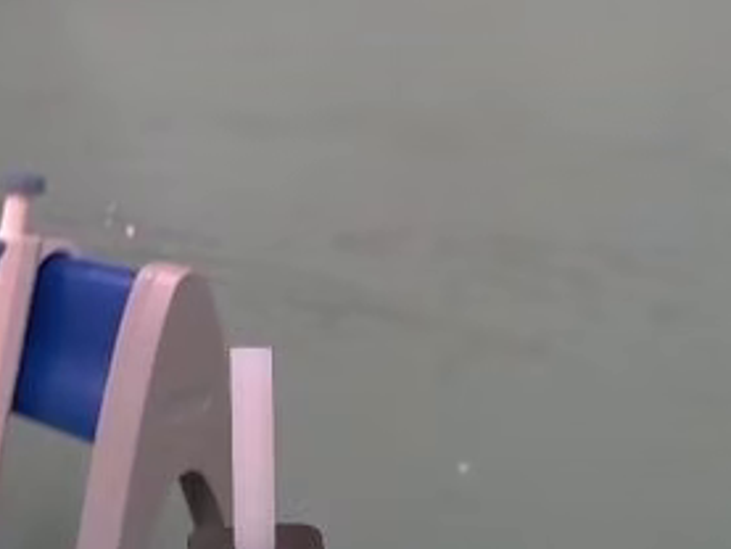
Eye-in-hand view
camera proximity the point at (14, 494) vs the point at (426, 30) = point at (426, 30)
line length the point at (112, 238) to the point at (14, 494) (centimeters) = 29.4
the point at (426, 30) to the point at (88, 497) dist (centimeters) = 45.7
camera range gap the point at (112, 238) over the point at (88, 497) (centimeters) = 51.6
the point at (537, 310) depth (from camera) (centimeters) = 73.2
the point at (386, 450) distance from viewpoint (centimeters) = 80.6
d(the point at (354, 6), the point at (386, 450)) (centimeters) = 33.1
